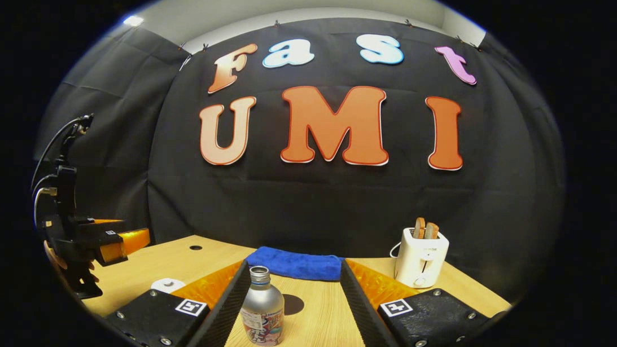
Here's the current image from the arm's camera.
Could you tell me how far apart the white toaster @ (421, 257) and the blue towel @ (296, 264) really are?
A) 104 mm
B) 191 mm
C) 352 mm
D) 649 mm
C) 352 mm
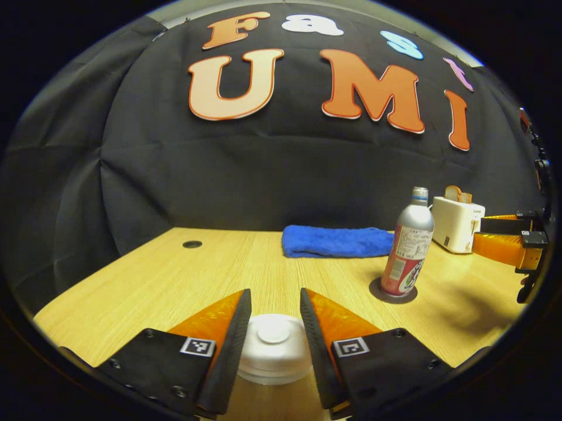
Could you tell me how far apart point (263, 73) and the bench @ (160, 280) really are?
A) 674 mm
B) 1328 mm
A) 674 mm
